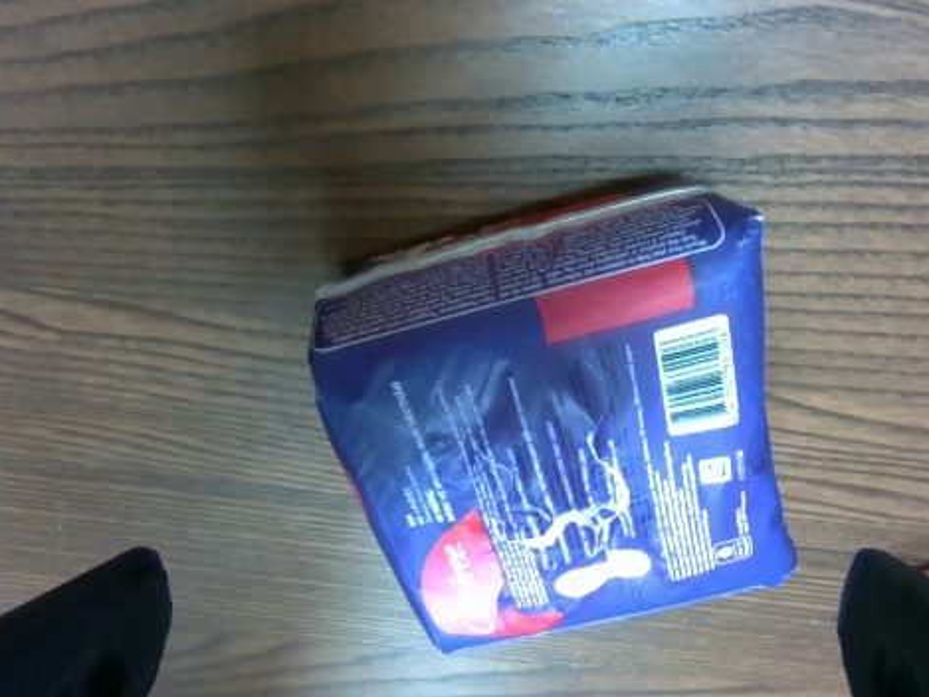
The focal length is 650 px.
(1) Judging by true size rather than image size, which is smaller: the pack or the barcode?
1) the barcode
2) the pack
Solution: 1
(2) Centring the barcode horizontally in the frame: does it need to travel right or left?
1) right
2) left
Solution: 2
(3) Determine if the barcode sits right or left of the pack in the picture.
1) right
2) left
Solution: 1
